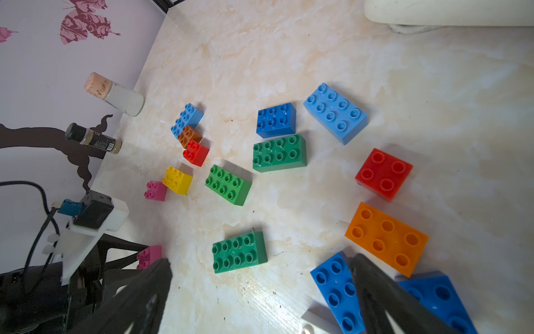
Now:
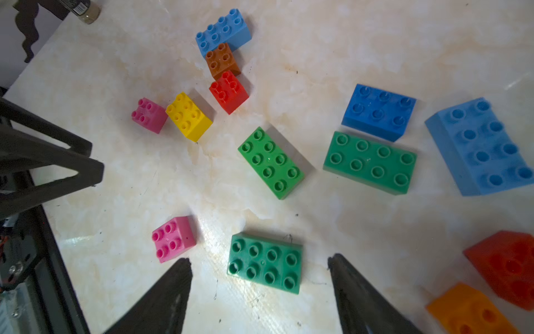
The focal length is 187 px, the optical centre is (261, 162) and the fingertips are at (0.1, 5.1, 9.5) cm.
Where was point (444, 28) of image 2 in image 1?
[302, 53]
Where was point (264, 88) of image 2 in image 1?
[217, 140]
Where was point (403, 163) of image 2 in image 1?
[291, 143]
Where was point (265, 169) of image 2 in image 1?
[221, 188]
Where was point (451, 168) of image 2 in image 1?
[328, 131]
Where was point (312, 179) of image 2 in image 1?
[256, 182]
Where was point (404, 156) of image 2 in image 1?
[290, 139]
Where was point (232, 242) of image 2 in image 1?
[212, 247]
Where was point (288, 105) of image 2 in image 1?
[231, 142]
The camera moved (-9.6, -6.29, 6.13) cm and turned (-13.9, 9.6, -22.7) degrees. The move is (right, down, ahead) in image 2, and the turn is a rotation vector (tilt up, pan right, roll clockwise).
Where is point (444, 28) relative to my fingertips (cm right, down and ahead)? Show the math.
Same point in image 1: (302, 53)
Lens distortion: small
Corrected for the turn = (302, 53) rotated by (13.9, -9.6, 22.7) degrees = (328, 13)
Shift in x = 328 - 444 = -116 px
Pixels from centre = 328 - 261 = 67 px
Depth = (focal length * move right - pixels from centre * move ahead) / shift = (187 * (-9.6) - 67 * 6.13) / (-116) = (-1795.2 - 410.71) / (-116) = -2205.91 / (-116) = 19.0 cm
Right of the camera: about 18.7 cm
Down from the camera: about -12.7 cm
From the fingertips = (right, down, depth) - fingertips = (18.7, -12.7, 19.0) - (0.1, 5.1, 9.5) = (18.6, -17.8, 9.5) cm
Would closing now pinch that exact spot? no
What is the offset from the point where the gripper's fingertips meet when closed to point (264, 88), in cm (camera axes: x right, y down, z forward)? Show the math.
Same point in image 1: (217, 140)
Lens distortion: small
Corrected for the turn = (217, 140) rotated by (13.9, -9.6, 22.7) degrees = (202, 66)
Shift in x = 202 - 264 = -62 px
Pixels from centre = 202 - 261 = -59 px
Depth = (focal length * move right - pixels from centre * move ahead) / shift = (187 * (-9.6) - (-59) * 6.13) / (-62) = (-1795.2 - (-361.67)) / (-62) = -1433.53 / (-62) = 23.1 cm
Right of the camera: about 0.4 cm
Down from the camera: about -8.5 cm
From the fingertips = (right, down, depth) - fingertips = (0.4, -8.5, 23.1) - (0.1, 5.1, 9.5) = (0.3, -13.6, 13.6) cm
Would closing now pinch that exact spot? no
